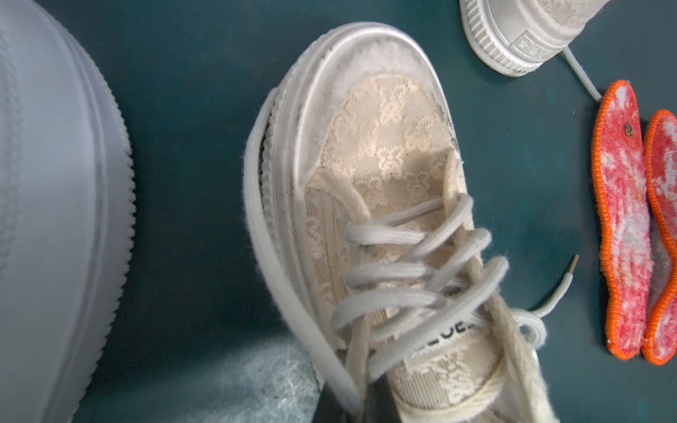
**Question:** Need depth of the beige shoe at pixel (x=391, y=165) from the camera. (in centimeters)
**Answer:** 12.8 cm.

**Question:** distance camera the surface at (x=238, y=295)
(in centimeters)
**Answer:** 13.6 cm.

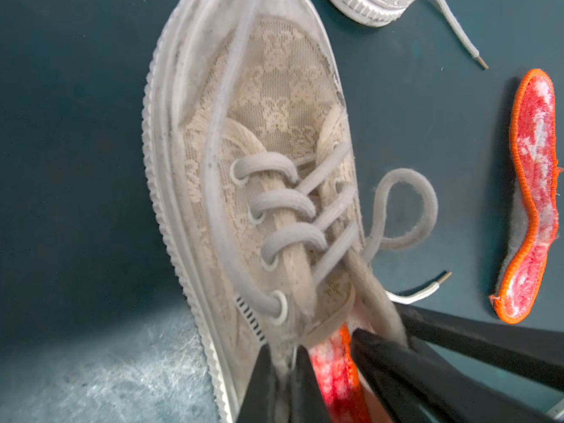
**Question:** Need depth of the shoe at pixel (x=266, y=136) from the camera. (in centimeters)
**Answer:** 11.3 cm.

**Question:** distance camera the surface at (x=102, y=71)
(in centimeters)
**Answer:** 12.8 cm.

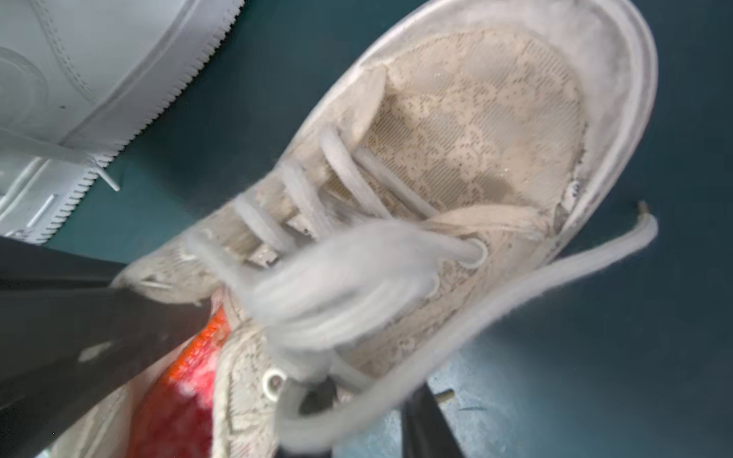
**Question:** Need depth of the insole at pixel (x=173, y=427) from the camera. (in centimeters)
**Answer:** 12.0 cm.

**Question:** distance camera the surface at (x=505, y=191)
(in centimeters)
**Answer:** 11.3 cm.

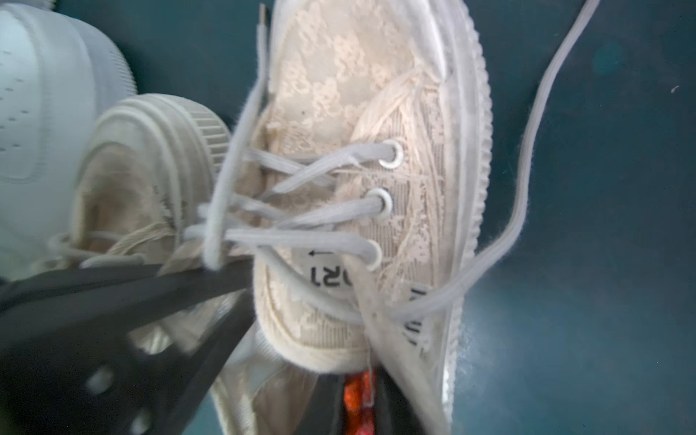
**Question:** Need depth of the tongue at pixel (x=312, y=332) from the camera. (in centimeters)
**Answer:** 8.6 cm.

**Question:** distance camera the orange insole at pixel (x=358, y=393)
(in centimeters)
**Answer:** 7.0 cm.

